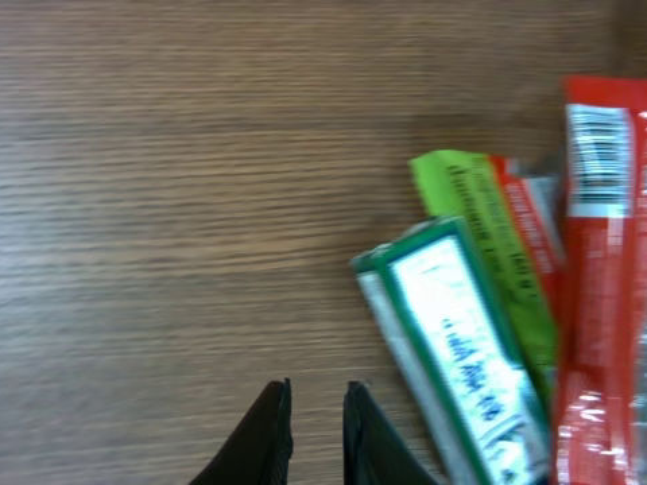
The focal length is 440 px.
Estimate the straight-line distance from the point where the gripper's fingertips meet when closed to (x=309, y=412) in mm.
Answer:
70

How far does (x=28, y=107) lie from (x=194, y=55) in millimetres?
61

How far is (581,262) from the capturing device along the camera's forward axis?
13.0cm

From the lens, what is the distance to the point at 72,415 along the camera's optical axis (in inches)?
5.82

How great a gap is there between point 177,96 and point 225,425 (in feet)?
0.395

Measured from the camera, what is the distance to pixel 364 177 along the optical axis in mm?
167

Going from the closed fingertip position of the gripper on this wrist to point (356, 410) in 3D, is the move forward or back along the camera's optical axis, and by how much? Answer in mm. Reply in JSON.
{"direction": "back", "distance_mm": 18}

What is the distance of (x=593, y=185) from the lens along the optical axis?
0.414 feet

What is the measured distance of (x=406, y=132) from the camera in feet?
0.559

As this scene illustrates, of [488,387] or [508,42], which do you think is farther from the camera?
[508,42]

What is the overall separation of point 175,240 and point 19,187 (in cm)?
5.7

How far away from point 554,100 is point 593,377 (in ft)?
0.364

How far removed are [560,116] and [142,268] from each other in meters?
0.175

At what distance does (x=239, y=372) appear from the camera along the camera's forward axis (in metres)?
0.156

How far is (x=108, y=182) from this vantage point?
154 millimetres

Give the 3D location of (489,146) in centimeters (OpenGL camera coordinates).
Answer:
(6.6, 3.8, -17.5)

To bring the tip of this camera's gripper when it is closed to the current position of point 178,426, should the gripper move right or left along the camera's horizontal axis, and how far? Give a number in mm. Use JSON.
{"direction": "left", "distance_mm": 49}

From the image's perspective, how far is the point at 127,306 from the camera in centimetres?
15.2

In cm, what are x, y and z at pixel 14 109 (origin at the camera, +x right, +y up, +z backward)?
(-10.9, 4.7, -15.1)

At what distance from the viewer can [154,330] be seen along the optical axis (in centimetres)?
15.3

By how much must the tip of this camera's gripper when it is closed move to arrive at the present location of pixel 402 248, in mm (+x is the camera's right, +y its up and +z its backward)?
(27, 33, -44)

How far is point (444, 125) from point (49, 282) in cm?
15.6

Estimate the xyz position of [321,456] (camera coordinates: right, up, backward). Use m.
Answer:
(-0.001, -0.078, -0.159)

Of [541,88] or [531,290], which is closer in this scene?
[531,290]

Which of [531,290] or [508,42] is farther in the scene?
[508,42]
